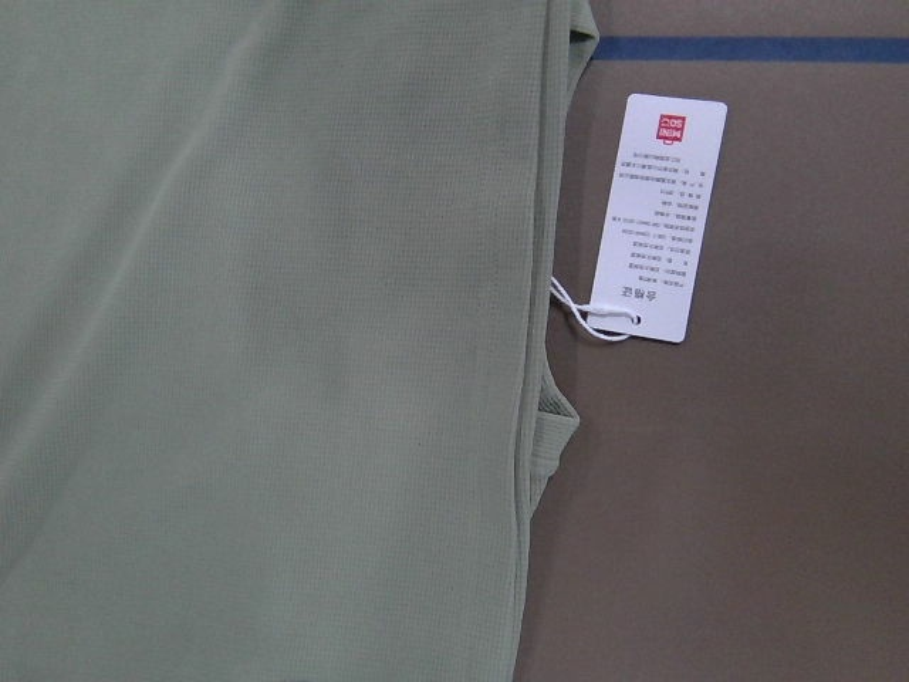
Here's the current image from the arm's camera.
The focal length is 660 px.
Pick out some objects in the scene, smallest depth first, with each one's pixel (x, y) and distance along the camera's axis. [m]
white paper tag: [668, 158], 0.273 m
green folded cloth: [280, 401], 0.296 m

